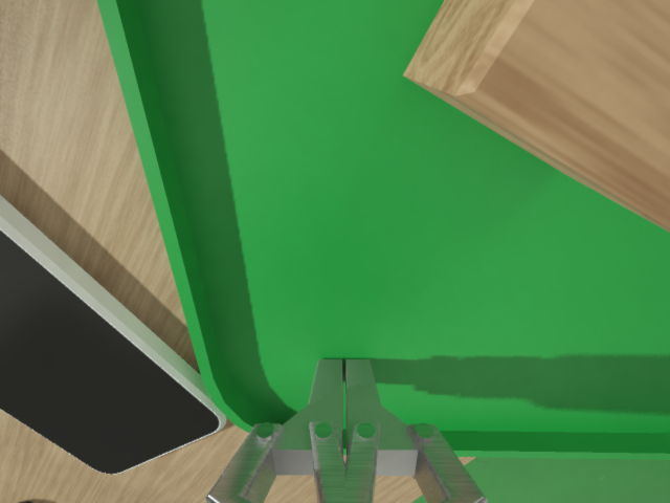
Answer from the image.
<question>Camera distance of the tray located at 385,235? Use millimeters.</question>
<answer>Roughly 99mm.</answer>
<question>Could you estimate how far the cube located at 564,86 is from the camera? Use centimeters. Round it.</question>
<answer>The cube located at 564,86 sits about 4cm away.</answer>
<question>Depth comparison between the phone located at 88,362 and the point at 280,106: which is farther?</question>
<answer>Farther: the phone located at 88,362</answer>
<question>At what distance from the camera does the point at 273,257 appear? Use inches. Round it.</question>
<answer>The point at 273,257 sits about 4in away.</answer>
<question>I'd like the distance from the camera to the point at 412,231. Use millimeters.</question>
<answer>It's about 98mm away.</answer>
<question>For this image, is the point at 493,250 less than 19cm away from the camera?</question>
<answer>Yes.</answer>
